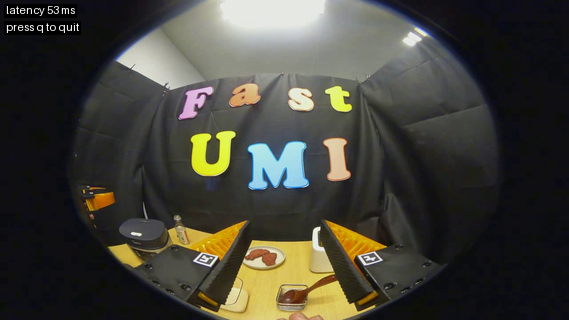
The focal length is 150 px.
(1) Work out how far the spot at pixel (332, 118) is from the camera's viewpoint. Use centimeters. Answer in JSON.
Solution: {"answer_cm": 90.4}
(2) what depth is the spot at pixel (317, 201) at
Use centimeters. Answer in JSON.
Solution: {"answer_cm": 81.0}
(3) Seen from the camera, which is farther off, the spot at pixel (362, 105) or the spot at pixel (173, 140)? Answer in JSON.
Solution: {"answer": "spot at pixel (362, 105)"}
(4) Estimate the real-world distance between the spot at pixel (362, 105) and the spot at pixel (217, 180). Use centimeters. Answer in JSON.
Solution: {"answer_cm": 122.4}
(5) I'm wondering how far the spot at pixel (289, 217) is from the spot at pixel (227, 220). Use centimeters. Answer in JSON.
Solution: {"answer_cm": 38.5}
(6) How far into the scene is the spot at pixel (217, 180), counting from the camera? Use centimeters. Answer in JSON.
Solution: {"answer_cm": 77.7}
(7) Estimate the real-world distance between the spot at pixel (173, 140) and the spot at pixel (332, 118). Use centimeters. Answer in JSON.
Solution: {"answer_cm": 114.0}
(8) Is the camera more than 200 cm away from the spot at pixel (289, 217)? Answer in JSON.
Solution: {"answer": false}
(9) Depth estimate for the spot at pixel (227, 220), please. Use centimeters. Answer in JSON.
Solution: {"answer_cm": 75.9}
